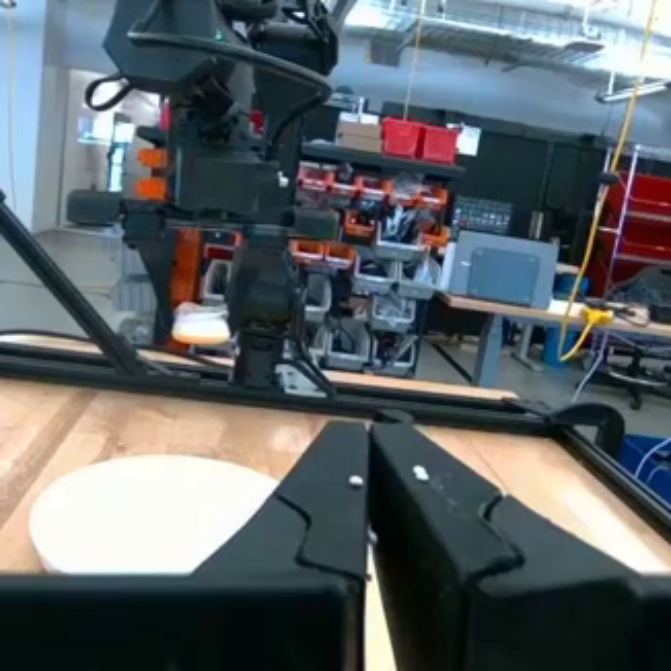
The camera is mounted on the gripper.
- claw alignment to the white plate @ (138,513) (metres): left: 0.133, down: 0.253
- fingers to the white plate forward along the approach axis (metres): 0.319
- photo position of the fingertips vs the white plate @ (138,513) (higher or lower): higher
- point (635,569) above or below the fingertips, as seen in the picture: below
